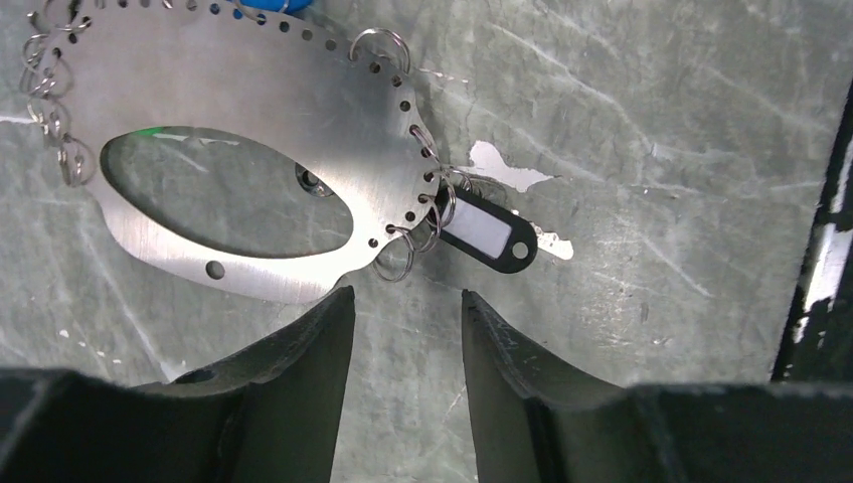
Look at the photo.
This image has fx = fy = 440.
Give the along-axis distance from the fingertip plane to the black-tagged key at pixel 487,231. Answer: 0.028 m
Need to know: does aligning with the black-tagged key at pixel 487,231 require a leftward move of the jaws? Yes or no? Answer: no
